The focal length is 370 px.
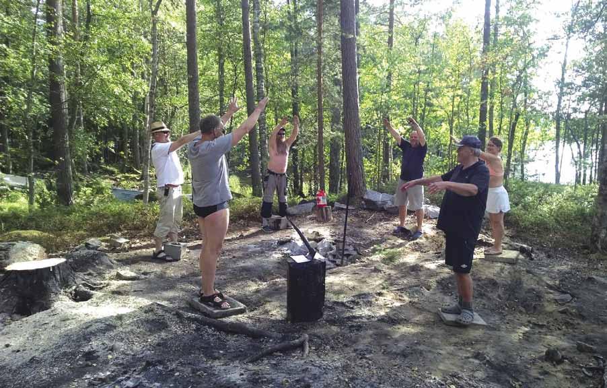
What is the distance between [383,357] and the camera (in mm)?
3287

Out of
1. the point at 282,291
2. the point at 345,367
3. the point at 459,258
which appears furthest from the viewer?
the point at 282,291

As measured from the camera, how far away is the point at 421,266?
243 inches

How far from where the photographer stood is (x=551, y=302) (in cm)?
523

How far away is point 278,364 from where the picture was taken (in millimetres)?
2994

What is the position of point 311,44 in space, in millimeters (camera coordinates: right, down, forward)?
(263, -5080, 12477)

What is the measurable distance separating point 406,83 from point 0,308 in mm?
16033

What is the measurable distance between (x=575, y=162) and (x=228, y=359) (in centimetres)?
3968

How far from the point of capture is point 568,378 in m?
3.11

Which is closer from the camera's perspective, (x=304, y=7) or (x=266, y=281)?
(x=266, y=281)

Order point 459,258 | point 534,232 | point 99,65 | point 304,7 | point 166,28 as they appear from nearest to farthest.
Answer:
point 459,258 < point 534,232 < point 99,65 < point 304,7 < point 166,28

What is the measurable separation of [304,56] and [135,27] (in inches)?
236

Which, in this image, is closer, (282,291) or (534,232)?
(282,291)

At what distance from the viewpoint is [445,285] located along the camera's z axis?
5.45m

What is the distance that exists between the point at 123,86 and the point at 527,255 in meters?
12.4

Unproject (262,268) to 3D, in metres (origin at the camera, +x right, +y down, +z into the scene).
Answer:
(-0.68, 1.23, 6.08)

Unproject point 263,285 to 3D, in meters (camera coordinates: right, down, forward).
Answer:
(-0.58, 1.34, 5.37)

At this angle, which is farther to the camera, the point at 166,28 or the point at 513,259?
the point at 166,28

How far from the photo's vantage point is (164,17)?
13180mm

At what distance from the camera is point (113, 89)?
11.3 m

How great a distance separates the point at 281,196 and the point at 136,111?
8.48m

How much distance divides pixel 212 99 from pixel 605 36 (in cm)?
1802

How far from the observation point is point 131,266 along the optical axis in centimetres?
610
